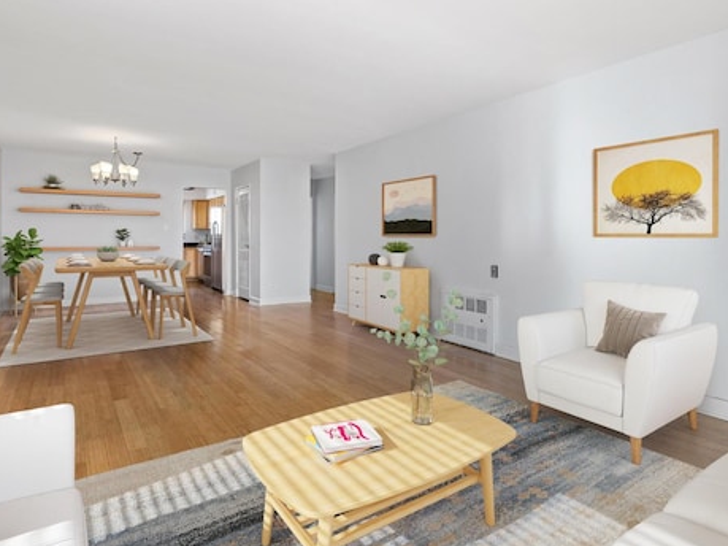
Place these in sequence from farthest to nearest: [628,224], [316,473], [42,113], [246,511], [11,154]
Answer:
[11,154], [42,113], [628,224], [246,511], [316,473]

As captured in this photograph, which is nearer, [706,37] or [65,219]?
[706,37]

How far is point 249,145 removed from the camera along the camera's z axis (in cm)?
658

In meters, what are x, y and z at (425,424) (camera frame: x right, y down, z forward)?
(0.25, 0.61, 1.92)

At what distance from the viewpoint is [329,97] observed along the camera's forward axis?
4.34 metres

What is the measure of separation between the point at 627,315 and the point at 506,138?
215 centimetres

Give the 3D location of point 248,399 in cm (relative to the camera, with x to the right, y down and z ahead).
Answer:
(-79, 86, 332)

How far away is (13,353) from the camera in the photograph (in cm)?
456

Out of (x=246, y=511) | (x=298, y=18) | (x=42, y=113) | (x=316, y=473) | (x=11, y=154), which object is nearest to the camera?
(x=316, y=473)

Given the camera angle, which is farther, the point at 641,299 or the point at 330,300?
the point at 330,300

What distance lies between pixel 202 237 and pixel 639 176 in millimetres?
10609

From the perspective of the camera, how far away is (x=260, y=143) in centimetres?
648

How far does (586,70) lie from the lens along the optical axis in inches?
138

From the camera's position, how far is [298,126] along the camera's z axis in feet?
18.0

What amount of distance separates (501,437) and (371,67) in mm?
2867

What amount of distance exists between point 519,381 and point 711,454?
54.6 inches

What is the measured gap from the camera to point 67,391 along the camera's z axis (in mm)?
3509

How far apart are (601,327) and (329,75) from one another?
278cm

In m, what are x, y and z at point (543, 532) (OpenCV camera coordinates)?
(0.69, 0.99, 1.81)

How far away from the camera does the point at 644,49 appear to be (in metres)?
3.08

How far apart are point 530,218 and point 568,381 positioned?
186 centimetres

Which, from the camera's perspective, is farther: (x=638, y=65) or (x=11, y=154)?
(x=11, y=154)

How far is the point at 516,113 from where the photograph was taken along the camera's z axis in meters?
4.16
